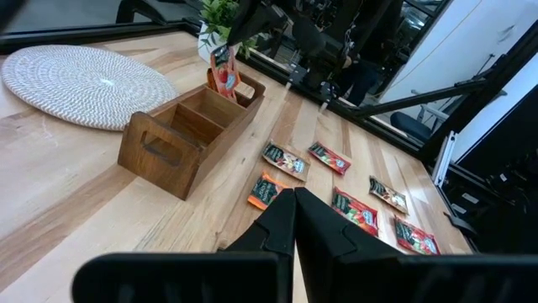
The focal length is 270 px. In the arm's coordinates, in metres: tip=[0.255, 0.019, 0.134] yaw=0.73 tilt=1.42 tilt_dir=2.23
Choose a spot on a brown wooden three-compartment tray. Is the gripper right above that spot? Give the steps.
Brown wooden three-compartment tray: pixel (180, 137)
Spot straight below the gripper: below the picture
Gap right in the picture: about -0.066 m
Gap up in the picture: about 0.132 m
Picture right, in the arm's axes = (cos(yaw), sin(yaw)) = (cos(0.73), sin(0.73)) = (0.745, 0.667)
Picture up, in the arm's axes = (-sin(yaw), cos(yaw)) = (-0.667, 0.745)
Move = gap right * picture right + gap up * picture up = -0.066 * (0.745, 0.667) + 0.132 * (-0.667, 0.745) = (-0.137, 0.054) m
Target = tip + move = (0.255, 0.019) + (-0.137, 0.054) = (0.118, 0.073) m
Length of the move = sqrt((-0.137)^2 + 0.054^2) = 0.147 m
Lined up (within 0.02 m)? 0.147 >= 0.02, so no
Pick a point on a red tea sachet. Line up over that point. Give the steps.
Red tea sachet: pixel (359, 214)
Spot straight below the gripper: below the picture
Gap right in the picture: about 0.191 m
Gap up in the picture: about 0.212 m
Picture right, in the arm's axes = (cos(yaw), sin(yaw)) = (cos(0.73), sin(0.73)) = (0.745, 0.667)
Picture up, in the arm's axes = (-sin(yaw), cos(yaw)) = (-0.667, 0.745)
Move = gap right * picture right + gap up * picture up = 0.191 * (0.745, 0.667) + 0.212 * (-0.667, 0.745) = (0.001, 0.285) m
Target = tip + move = (0.255, 0.019) + (0.001, 0.285) = (0.256, 0.304) m
Length of the move = sqrt(0.001^2 + 0.285^2) = 0.285 m
Lined up to begin with (within 0.02 m)? 0.285 >= 0.02, so no
